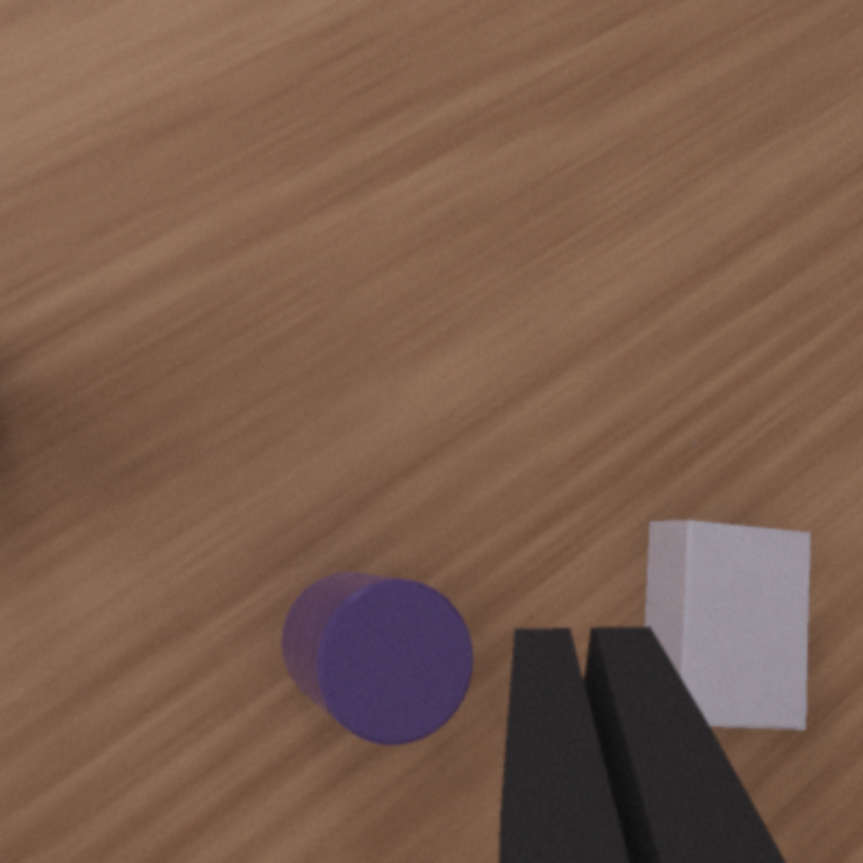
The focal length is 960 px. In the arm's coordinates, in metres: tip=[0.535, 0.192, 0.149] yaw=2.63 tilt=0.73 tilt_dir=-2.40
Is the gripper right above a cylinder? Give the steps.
Cylinder: at (378, 655)
Spot straight below the gripper: (363, 604)
Error right in the image ≈ 0.004 m
Error up in the image ≈ -0.013 m
Image right, in the arm's axes = (cos(yaw), sin(yaw)) = (cos(2.63), sin(2.63)) = (-0.872, 0.490)
Image up, in the arm's axes = (-sin(yaw), cos(yaw)) = (-0.490, -0.872)
Move = error right × image right + error up × image up = 0.004 × (-0.872, 0.490) + (-0.013) × (-0.490, -0.872) = (0.003, 0.013) m
New position = tip + move = (0.535, 0.192) + (0.003, 0.013) = (0.538, 0.205) m
Length of the move = √(0.003² + 0.013²) = 0.013 m
Lined up (within 0.02 m)? 0.013 < 0.02, so yes
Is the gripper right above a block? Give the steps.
Block: at (734, 617)
Spot straight below the gripper: (363, 604)
Error right in the image ≈ 0.128 m
Error up in the image ≈ -0.011 m
Image right, in the arm's axes = (cos(yaw), sin(yaw)) = (cos(2.63), sin(2.63)) = (-0.872, 0.490)
Image up, in the arm's axes = (-sin(yaw), cos(yaw)) = (-0.490, -0.872)
Move = error right × image right + error up × image up = 0.128 × (-0.872, 0.490) + (-0.011) × (-0.490, -0.872) = (-0.106, 0.072) m
New position = tip + move = (0.535, 0.192) + (-0.106, 0.072) = (0.429, 0.264) m
Length of the move = √((-0.106)² + 0.072²) = 0.128 m
Lined up (within 0.02 m)? 0.128 ≥ 0.02, so no
